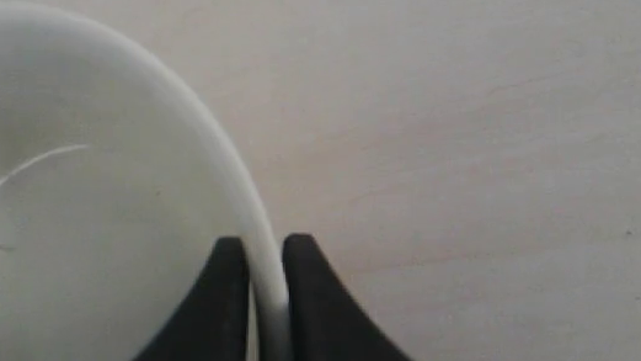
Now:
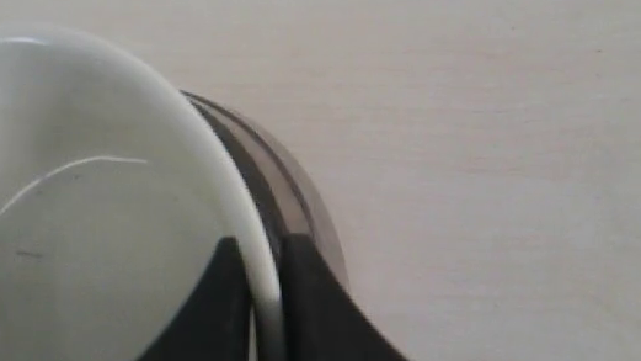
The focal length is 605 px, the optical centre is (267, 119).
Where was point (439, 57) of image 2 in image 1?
out of view
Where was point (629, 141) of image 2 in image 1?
out of view
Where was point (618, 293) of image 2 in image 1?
out of view
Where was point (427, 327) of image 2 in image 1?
out of view
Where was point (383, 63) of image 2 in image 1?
out of view
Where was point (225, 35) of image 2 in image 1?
out of view
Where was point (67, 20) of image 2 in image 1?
out of view
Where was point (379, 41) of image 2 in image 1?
out of view
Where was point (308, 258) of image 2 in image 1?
on the gripper
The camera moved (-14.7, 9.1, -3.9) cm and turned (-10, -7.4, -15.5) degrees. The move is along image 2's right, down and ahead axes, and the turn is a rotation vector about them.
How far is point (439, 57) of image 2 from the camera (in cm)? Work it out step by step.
Same point in image 1: out of view, so can't triangulate
Depth by eye ≈ 22.4 cm
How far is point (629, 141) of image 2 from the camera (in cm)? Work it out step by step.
Same point in image 1: out of view, so can't triangulate
Depth by eye ≈ 19.5 cm
